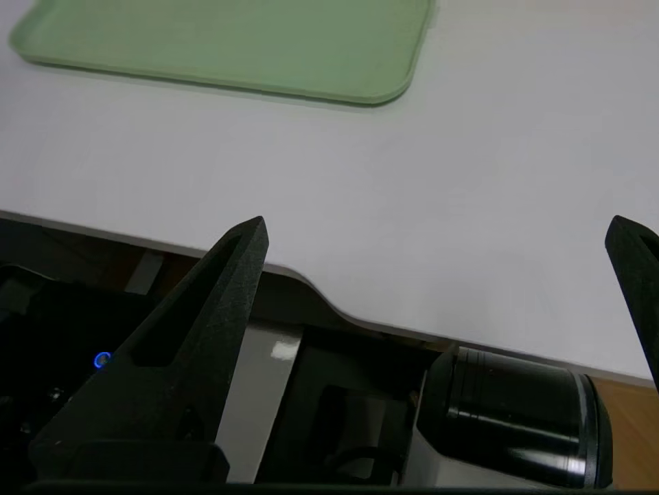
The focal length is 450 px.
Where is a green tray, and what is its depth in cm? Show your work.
Location: (318, 49)
Edge pixels: (16, 51), (418, 51)
Size in the image = 418 − 16 = 402 px
Physical size ≈ 36.7 cm
Depth = focal length × physical size ÷ size in the image = 450 × 36.7 ÷ 402 = 41.1 cm
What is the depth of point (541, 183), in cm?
31.8
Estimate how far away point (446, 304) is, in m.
0.280
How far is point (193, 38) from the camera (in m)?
0.409
